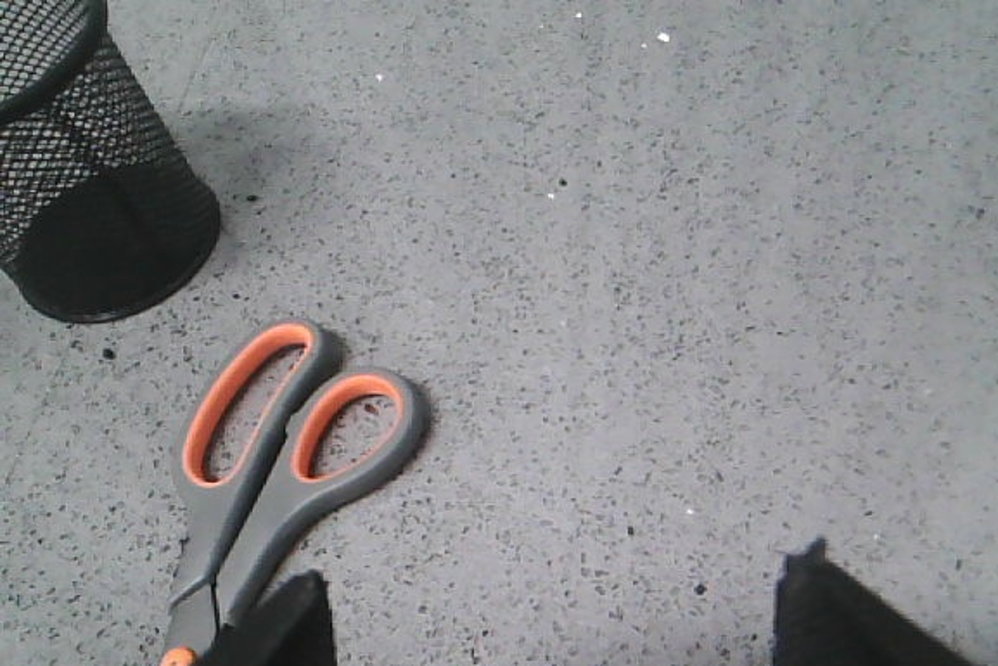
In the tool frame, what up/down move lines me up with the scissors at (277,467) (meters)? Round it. It's 0.05 meters down in the gripper's frame.
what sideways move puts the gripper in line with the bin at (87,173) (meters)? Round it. Approximately 0.15 meters to the left.
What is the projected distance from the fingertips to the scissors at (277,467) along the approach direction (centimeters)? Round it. About 15 centimeters.
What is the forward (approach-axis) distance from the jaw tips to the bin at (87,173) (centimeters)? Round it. Around 19 centimeters forward.
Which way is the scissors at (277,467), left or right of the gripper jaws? Looks like left.
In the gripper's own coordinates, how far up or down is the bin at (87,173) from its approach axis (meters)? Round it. Shift 0.04 meters up.
